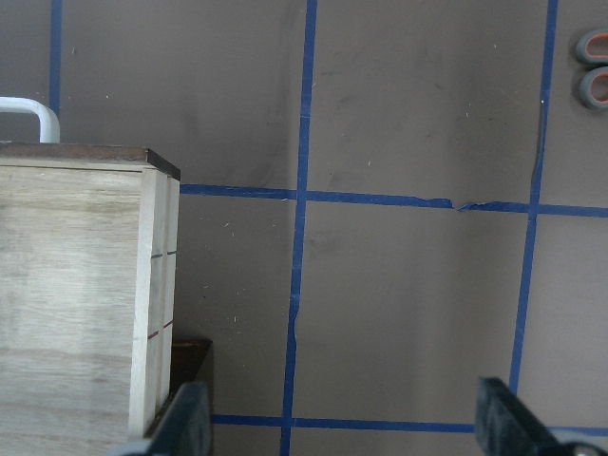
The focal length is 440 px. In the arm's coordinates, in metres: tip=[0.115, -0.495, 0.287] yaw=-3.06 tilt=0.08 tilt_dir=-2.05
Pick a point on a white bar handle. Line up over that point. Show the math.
White bar handle: at (49, 121)
Going straight down, the gripper lands at: (308, 277)
Gap right in the image: about -0.188 m
Gap up in the image: about 0.135 m
Image right, in the arm's axes = (cos(yaw), sin(yaw)) = (cos(-3.06), sin(-3.06)) = (-0.997, -0.082)
Image up, in the arm's axes = (-sin(yaw), cos(yaw)) = (0.082, -0.997)
Move = gap right * image right + gap up * image up = -0.188 * (-0.997, -0.082) + 0.135 * (0.082, -0.997) = (0.199, -0.119) m
Target = tip + move = (0.115, -0.495) + (0.199, -0.119) = (0.314, -0.614) m
Distance to move = sqrt(0.199^2 + (-0.119)^2) = 0.232 m
Already lined up (within 0.02 m)? 0.232 >= 0.02, so no
